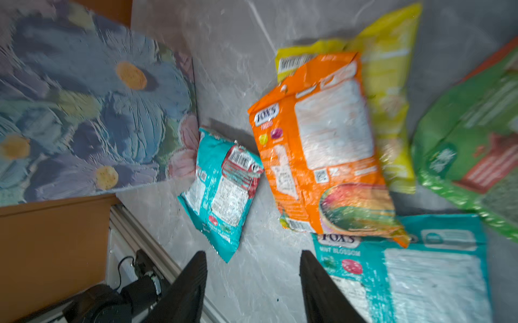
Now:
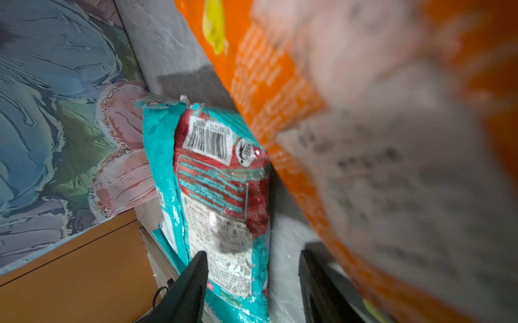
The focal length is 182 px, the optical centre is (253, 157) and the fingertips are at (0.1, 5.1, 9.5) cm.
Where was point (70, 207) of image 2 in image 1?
[159, 168]
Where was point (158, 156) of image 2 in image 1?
[213, 158]
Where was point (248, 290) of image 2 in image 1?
[237, 222]
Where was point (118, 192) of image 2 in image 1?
[176, 168]
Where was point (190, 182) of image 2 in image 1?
[228, 172]
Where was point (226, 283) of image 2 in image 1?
[228, 219]
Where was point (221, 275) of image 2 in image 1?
[227, 214]
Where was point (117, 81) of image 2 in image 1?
[188, 113]
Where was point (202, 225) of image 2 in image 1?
[227, 190]
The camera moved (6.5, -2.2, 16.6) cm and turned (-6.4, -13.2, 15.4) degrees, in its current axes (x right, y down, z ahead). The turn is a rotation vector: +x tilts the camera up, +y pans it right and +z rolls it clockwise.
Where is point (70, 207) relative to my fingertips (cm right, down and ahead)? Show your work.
In image 1: (159, 168)
Lens distortion: small
Corrected for the turn = (159, 168) rotated by (6.4, 13.2, -15.4) degrees = (210, 165)
Shift in x = 210 - 70 = 140 px
Pixels from centre = 210 - 253 = -43 px
Depth = (focal length × move right - pixels from centre × move ahead) / shift = (182 × 6.5 - (-43) × 16.6) / 140 = (1183 - (-713.8)) / 140 = 1896.8 / 140 = 13.5 cm
Right of the camera ≈ -13.6 cm
Down from the camera ≈ 3.5 cm
From the fingertips = (right, down, depth) - fingertips = (-13.6, 3.5, 13.5) - (0.1, 5.1, 9.5) = (-13.7, -1.6, 4.0) cm
If I closed now, would that point be between the fingertips? no
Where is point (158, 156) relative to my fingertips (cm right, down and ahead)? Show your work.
In image 1: (213, 158)
Lens distortion: small
Corrected for the turn = (213, 158) rotated by (6.4, 13.2, -15.4) degrees = (254, 143)
Shift in x = 254 - 158 = 96 px
Pixels from centre = 254 - 253 = 1 px
Depth = (focal length × move right - pixels from centre × move ahead) / shift = (182 × 6.5 - 1 × 16.6) / 96 = (1183 - 16.6) / 96 = 1166.4 / 96 = 12.2 cm
Right of the camera = (x - centre x) × depth / focal length = (158 - 253) × 12.2 / 182 = -6.4 cm
Down from the camera = (y - centre y) × depth / focal length = (156 - 157) × 12.2 / 182 = -0.1 cm
From the fingertips = (right, down, depth) - fingertips = (-6.4, -0.1, 12.2) - (0.1, 5.1, 9.5) = (-6.5, -5.2, 2.7) cm
If I closed now, would that point be between the fingertips? no
